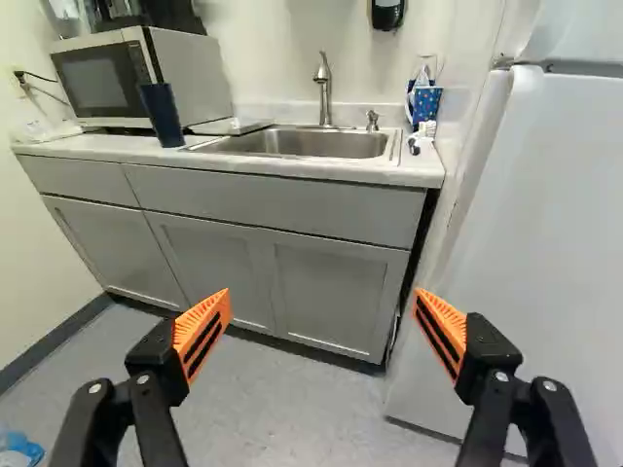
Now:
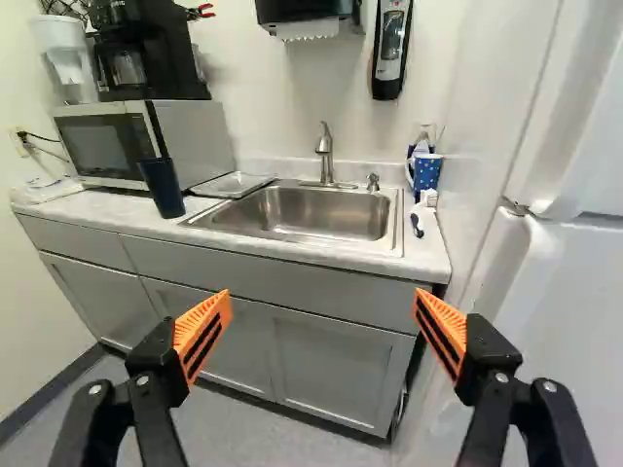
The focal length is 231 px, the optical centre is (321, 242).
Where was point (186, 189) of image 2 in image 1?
[185, 127]
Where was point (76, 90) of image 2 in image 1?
[70, 26]
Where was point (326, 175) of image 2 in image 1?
[325, 114]
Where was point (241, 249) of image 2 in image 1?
[243, 168]
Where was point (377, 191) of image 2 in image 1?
[375, 131]
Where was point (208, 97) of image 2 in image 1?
[204, 33]
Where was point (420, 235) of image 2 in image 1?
[416, 153]
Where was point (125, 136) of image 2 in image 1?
[122, 69]
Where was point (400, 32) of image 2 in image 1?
out of view
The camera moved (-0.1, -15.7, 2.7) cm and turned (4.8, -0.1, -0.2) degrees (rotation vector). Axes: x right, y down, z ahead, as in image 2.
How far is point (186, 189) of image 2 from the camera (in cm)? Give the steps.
Same point in image 1: (185, 127)
Lens distortion: small
With the camera's turn undone = (185, 127) rotated by (-4.8, 0.1, 0.2) degrees = (191, 150)
Shift in y = 150 − 189 = -39 px
Pixels from centre = 150 − 242 = -92 px
Depth = (focal length × move down − pixels from centre × move ahead) ÷ shift = (231 × (-15.7) − (-92) × 2.7) ÷ (-39) = (-3626.7 − (-248.4)) ÷ (-39) = -3378.3 ÷ (-39) = 86.6 cm
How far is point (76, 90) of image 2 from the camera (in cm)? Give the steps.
Same point in image 1: (70, 26)
Lens distortion: too large to triangulate
Depth ≈ 80.3 cm
